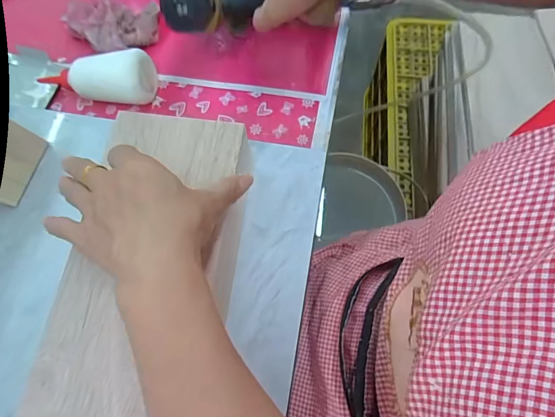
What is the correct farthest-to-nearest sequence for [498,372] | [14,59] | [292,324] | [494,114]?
[494,114], [14,59], [292,324], [498,372]

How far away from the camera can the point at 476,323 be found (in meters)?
0.174

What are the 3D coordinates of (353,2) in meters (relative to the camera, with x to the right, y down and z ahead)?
(0.086, -0.232, 0.418)

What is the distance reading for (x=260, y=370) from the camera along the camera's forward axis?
355 millimetres

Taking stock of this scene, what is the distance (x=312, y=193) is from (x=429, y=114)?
413 millimetres

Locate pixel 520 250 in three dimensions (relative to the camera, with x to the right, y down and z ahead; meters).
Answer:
(0.113, 0.019, 0.172)

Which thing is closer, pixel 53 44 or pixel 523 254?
pixel 523 254

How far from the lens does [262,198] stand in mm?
421

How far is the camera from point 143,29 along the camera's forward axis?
526 mm

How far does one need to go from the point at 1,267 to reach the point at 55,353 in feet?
0.590

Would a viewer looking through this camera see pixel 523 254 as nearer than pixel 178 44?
Yes

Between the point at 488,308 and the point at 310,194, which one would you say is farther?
the point at 310,194

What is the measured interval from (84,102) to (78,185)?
263mm

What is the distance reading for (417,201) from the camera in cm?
73.9

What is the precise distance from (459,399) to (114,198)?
23.1 cm

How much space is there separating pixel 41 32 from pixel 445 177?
2.277 feet

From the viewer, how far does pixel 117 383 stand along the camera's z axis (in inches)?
10.70

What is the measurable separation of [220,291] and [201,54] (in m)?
0.345

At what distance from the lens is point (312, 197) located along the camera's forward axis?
1.395 ft

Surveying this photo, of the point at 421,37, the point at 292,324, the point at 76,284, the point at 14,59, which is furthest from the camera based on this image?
the point at 421,37

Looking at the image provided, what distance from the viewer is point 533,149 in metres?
0.197

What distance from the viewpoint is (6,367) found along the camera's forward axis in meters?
0.366

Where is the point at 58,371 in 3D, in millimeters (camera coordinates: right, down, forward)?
(-166, 123, 280)
